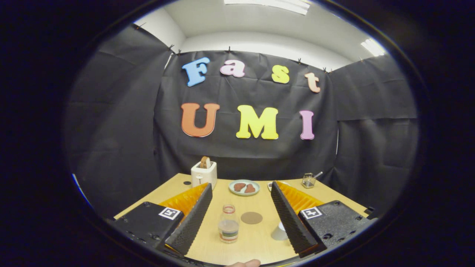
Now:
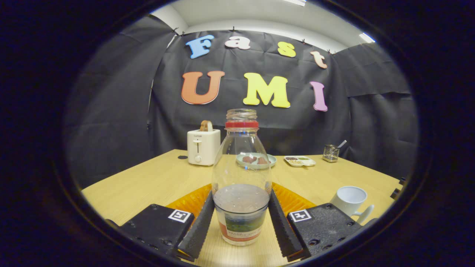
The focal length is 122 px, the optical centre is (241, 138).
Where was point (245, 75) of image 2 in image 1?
[238, 107]
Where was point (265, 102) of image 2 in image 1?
[256, 135]
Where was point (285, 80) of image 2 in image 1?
[276, 111]
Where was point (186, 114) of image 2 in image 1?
[187, 145]
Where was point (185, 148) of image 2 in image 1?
[189, 176]
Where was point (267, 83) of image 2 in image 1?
[258, 116]
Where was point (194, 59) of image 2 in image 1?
[191, 87]
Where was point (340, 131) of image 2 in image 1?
[325, 155]
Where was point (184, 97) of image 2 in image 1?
[184, 129]
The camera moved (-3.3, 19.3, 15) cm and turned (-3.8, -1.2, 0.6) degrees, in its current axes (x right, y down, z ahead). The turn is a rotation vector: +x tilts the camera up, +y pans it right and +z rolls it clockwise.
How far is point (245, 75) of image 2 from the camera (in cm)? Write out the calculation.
Same point in image 1: (238, 107)
Lens distortion: too large to triangulate
Depth by eye ≈ 78.3 cm
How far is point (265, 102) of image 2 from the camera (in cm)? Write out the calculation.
Same point in image 1: (256, 135)
Lens distortion: too large to triangulate
Depth by eye ≈ 79.4 cm
